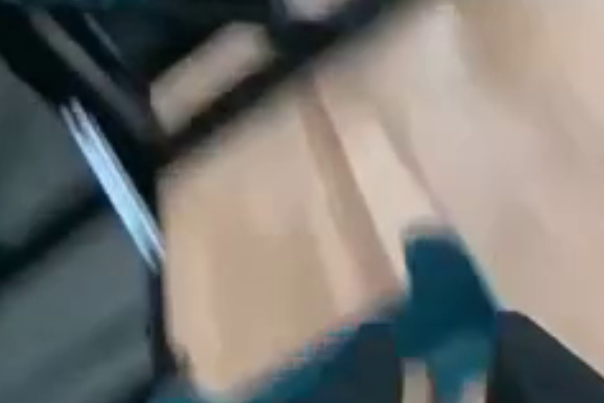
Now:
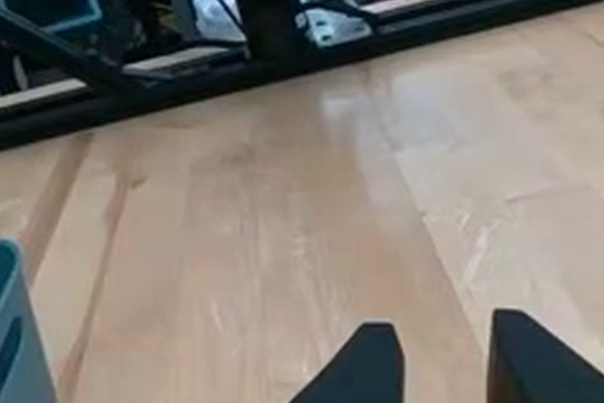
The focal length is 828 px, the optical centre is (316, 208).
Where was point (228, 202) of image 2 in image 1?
[510, 107]
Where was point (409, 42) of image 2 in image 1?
out of view
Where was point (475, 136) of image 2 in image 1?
out of view
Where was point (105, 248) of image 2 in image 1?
[425, 188]
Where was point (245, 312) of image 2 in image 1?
out of view
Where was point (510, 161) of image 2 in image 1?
out of view
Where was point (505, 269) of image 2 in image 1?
out of view
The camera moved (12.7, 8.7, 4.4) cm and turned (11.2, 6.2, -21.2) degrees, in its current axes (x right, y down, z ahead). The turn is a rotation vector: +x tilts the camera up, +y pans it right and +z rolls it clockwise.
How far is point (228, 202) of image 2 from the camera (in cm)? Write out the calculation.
Match in image 1: (510, 107)
Lens distortion: small
Corrected for the turn = (510, 107) rotated by (-11.2, -6.2, 21.2) degrees = (413, 326)
Disparity in x = 413 - 228 = 185 px
Pixels from centre = 413 - 316 = 97 px
Depth = (focal length * move right - pixels from centre * move ahead) / disparity = (828 * 12.7 - 97 * 4.4) / 185 = (10515.6 - 426.8) / 185 = 10088.8 / 185 = 54.5 cm
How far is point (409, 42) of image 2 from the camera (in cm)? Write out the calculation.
Match in image 1: out of view, so can't triangulate
Depth ~ 73.2 cm
